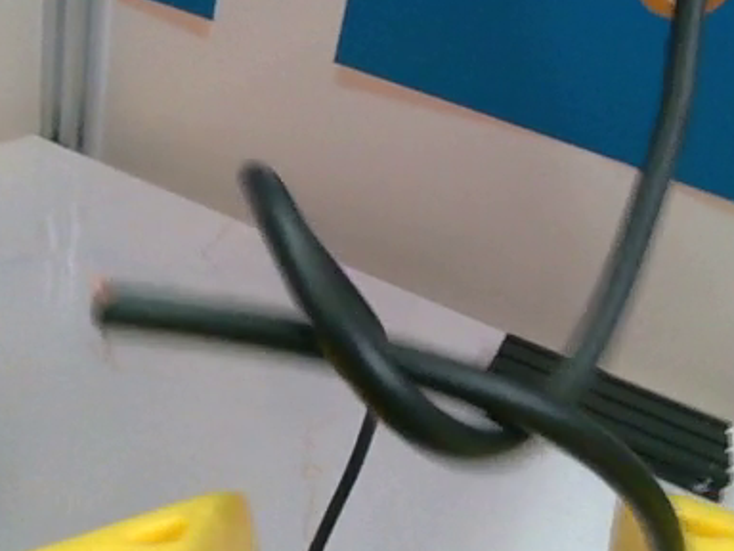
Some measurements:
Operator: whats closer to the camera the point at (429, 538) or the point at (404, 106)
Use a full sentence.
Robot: Measured from the camera, the closer of the point at (429, 538) and the point at (404, 106) is the point at (429, 538).
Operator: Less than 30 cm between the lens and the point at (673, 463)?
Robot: no
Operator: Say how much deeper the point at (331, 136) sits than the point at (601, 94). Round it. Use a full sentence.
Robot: The extra depth of the point at (331, 136) over the point at (601, 94) is 9 cm.
